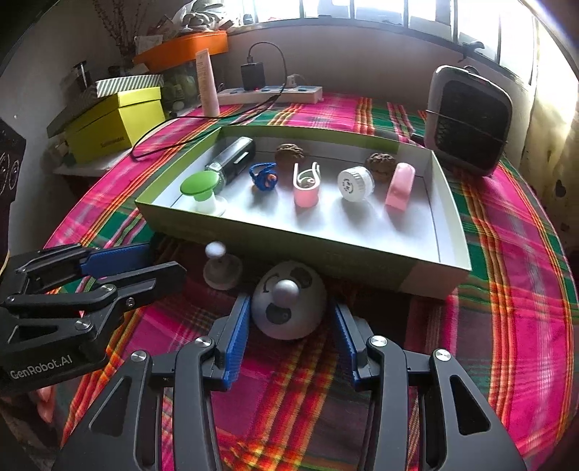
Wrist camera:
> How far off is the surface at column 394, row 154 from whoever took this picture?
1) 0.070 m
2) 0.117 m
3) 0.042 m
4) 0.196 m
4
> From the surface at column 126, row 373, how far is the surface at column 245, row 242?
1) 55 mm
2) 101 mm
2
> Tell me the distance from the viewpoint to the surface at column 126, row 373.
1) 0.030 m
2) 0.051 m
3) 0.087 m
2
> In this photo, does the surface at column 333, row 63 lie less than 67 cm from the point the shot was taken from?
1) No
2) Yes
2
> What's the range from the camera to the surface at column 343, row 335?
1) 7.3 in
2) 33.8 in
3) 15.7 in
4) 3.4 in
4
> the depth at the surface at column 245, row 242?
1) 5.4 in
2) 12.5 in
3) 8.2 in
1
